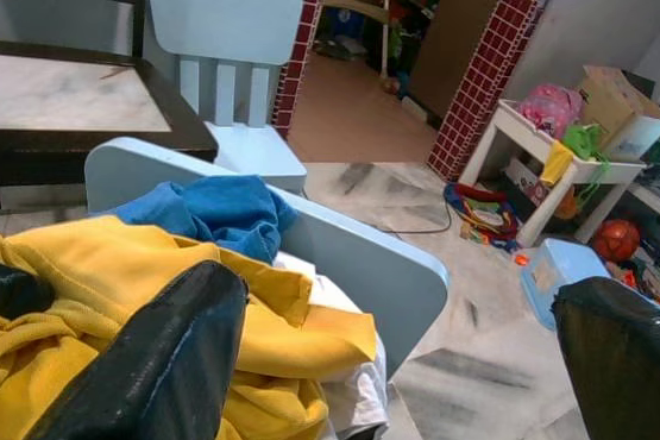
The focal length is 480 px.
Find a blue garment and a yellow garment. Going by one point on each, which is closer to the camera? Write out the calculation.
Blue garment: pixel (236, 213), depth: about 40.5 cm
Yellow garment: pixel (560, 155), depth: about 169.1 cm
Comparison: 40.5 < 169.1
Answer: blue garment
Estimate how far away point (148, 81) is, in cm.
100.2
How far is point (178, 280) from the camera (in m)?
0.089
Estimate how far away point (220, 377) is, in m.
0.087
